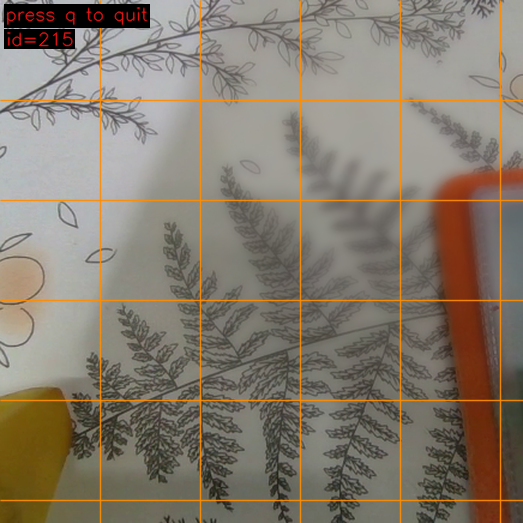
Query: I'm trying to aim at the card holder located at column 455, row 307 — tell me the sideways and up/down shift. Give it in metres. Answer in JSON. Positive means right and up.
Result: {"right_m": 0.033, "up_m": 0.014}
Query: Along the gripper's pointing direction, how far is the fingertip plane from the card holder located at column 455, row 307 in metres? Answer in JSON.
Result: {"value_m": 0.015}
